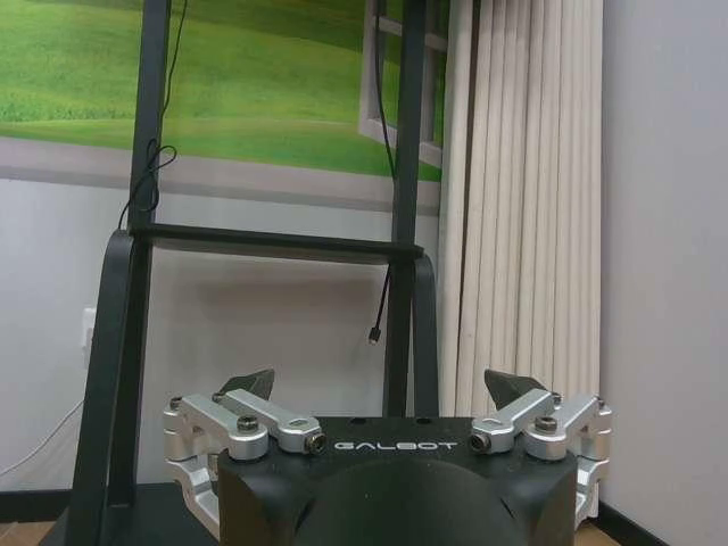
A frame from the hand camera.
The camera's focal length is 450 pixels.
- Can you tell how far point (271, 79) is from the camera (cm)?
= 100.9
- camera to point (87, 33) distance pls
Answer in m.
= 0.929
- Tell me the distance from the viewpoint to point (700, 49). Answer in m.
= 0.838
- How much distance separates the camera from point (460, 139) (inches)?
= 38.3
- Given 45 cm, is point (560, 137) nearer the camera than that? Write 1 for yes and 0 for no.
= 0
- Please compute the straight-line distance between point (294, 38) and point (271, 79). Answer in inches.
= 4.5
